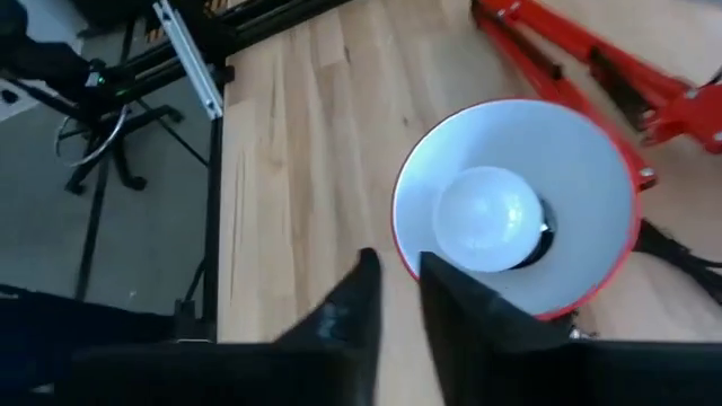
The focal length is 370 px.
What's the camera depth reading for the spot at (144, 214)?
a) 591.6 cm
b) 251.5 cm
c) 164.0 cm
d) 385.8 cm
c

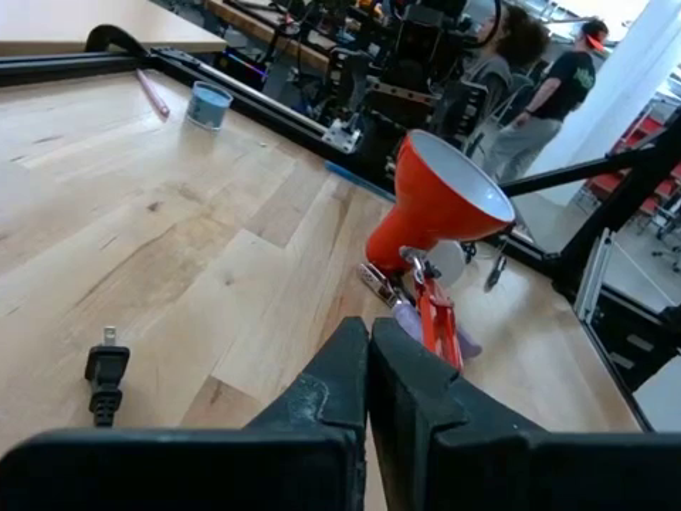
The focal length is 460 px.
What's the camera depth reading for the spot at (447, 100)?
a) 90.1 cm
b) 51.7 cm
b

